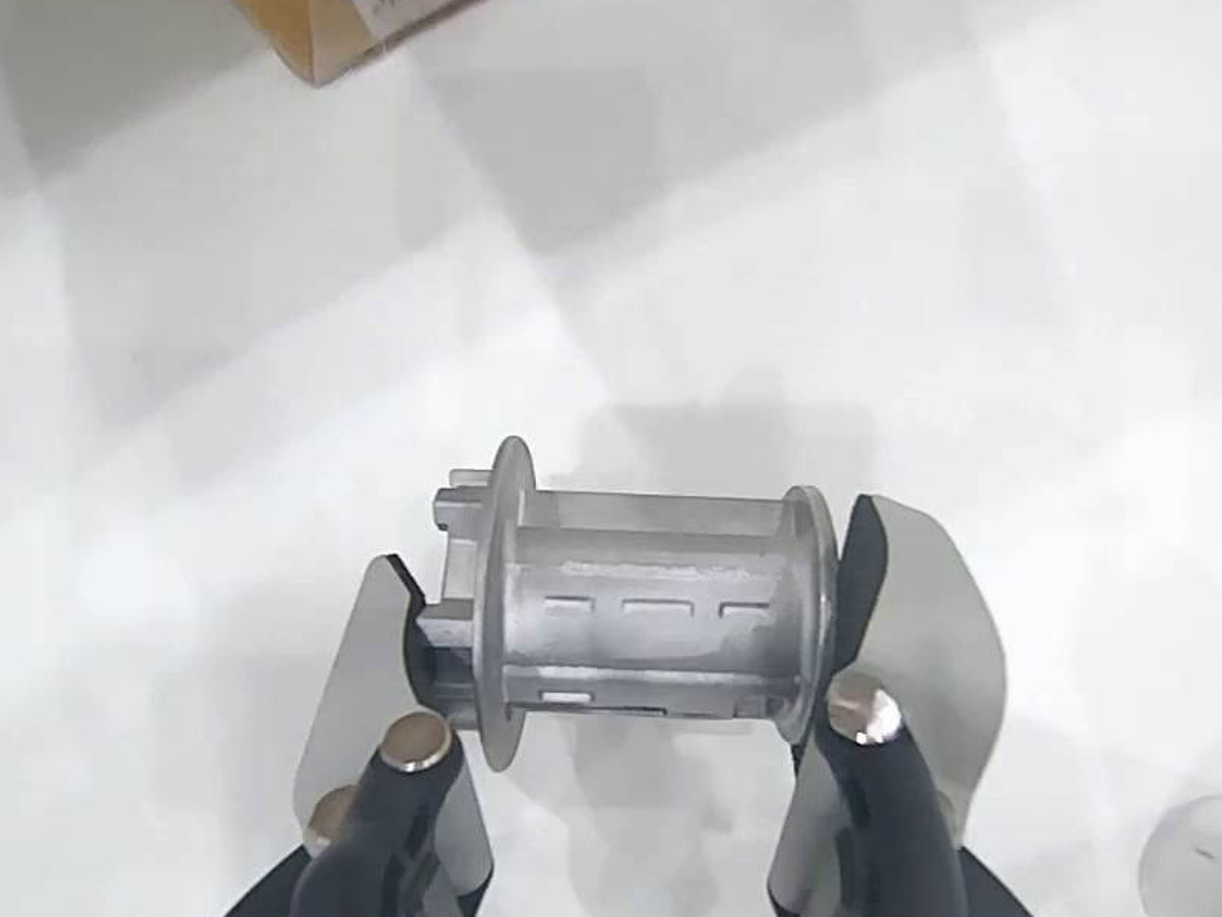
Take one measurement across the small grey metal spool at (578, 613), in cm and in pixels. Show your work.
Real size ~ 5.6 cm
Edge pixels: (441, 595), (829, 646)
Apparent size = sqrt((829 - 441)**2 + (646 - 595)**2) = 391 px
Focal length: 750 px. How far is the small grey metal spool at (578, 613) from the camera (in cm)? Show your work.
Depth = focal length * real size / apparent size = 750 * 5.6 / 391 = 10.7 cm
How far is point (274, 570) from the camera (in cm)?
18.8
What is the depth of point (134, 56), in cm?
20.2
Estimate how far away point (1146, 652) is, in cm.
16.8
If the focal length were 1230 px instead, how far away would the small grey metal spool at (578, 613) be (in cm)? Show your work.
Depth = focal length * real size / apparent size = 1230 * 5.6 / 391 = 17.6 cm
